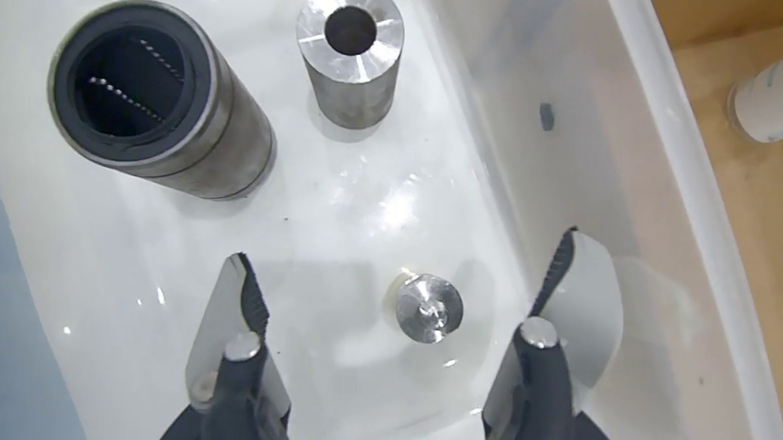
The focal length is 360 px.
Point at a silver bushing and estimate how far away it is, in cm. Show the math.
Pixel: (352, 51)
Edge pixels: (302, 54), (400, 54)
Size in the image = 400 - 302 = 98 px
True size ≈ 3.5 cm
Distance = focal length * true size / size in the image = 360 * 3.5 / 98 = 12.9 cm
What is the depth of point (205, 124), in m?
0.106
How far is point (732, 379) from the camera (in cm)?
8.8
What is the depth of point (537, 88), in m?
0.126
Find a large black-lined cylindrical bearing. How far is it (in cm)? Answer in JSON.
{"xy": [159, 97], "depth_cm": 13.0}
